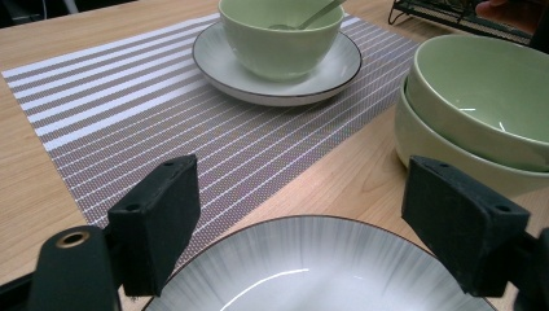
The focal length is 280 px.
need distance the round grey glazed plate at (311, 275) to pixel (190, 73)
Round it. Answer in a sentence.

I'd say 31 cm.

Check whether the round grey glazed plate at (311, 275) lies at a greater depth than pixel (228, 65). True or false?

false

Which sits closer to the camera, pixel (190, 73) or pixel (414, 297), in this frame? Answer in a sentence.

I'd say pixel (414, 297).

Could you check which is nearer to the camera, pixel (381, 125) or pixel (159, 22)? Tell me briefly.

Pixel (381, 125), it seems.

